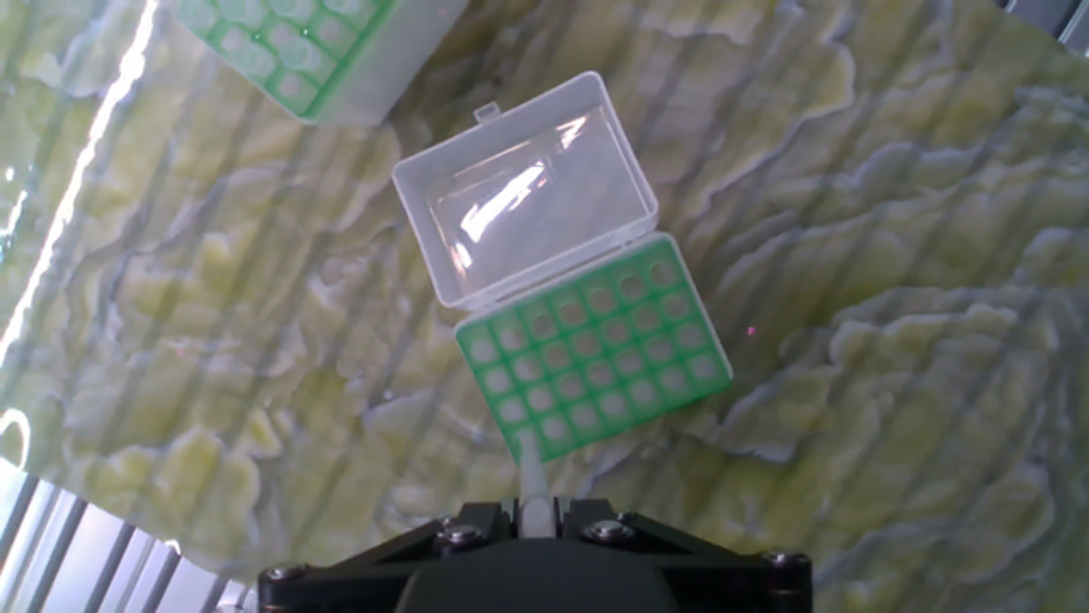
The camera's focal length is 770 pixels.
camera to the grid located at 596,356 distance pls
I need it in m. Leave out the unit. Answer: 0.40
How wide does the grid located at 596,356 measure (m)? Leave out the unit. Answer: 0.08
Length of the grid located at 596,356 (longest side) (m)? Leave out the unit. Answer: 0.12
